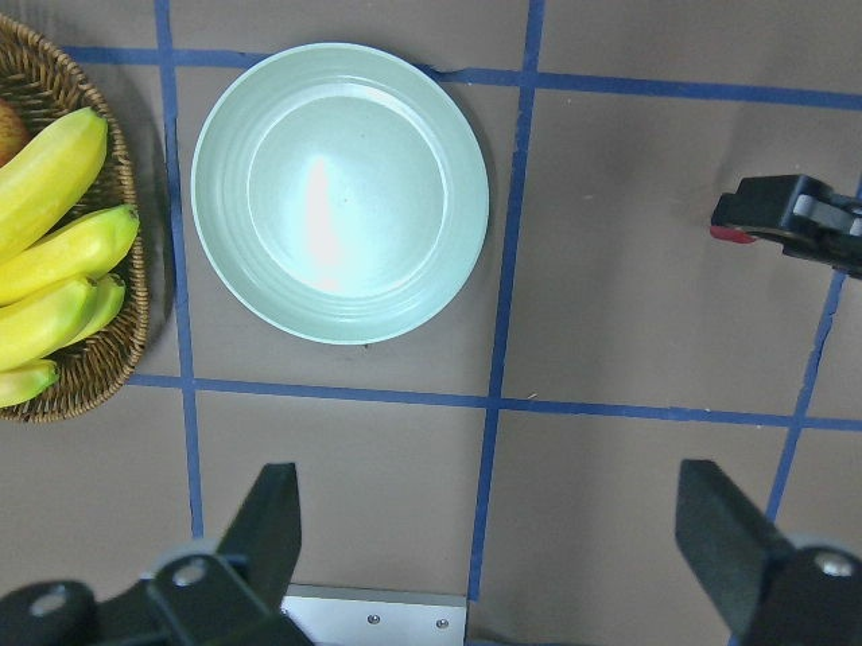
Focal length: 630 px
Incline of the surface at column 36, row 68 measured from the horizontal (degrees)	42°
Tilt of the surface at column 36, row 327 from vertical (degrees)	81°
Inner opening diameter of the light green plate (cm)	18.6cm
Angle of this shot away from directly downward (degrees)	20°
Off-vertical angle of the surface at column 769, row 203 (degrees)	0°
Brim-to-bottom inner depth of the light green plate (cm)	2.0cm
